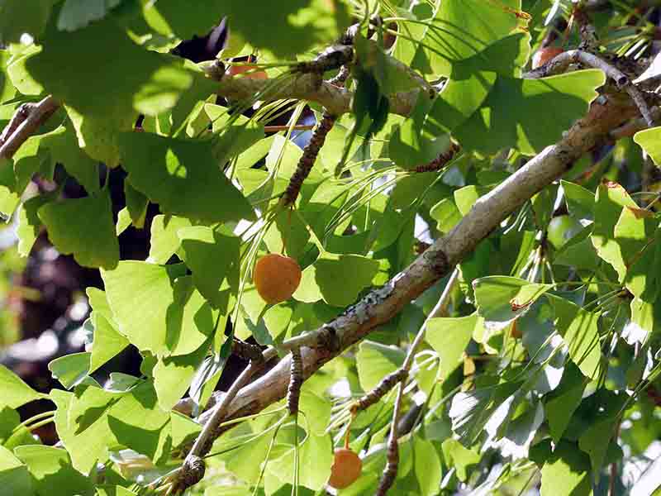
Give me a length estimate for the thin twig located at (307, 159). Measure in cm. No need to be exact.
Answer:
5cm
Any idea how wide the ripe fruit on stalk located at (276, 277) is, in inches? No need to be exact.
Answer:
1in
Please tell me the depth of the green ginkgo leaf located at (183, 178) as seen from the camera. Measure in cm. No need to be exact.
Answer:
60cm
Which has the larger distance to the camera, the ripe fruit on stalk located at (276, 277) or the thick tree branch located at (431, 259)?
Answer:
The thick tree branch
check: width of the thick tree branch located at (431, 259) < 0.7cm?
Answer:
No
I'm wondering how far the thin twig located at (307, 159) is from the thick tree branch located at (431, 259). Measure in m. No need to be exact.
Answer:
0.15m
